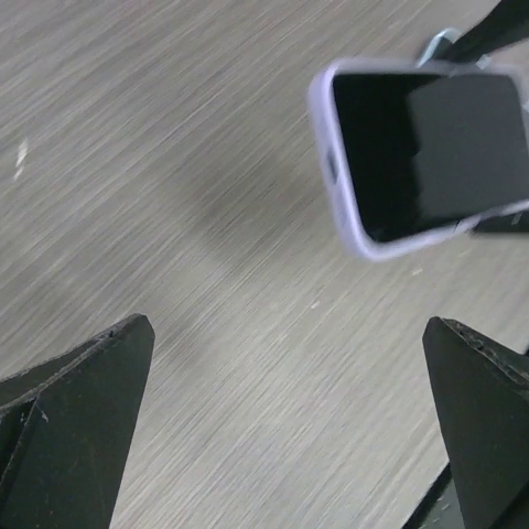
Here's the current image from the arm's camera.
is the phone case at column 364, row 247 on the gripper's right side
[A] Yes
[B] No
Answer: A
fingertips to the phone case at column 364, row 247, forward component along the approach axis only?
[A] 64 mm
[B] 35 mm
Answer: B
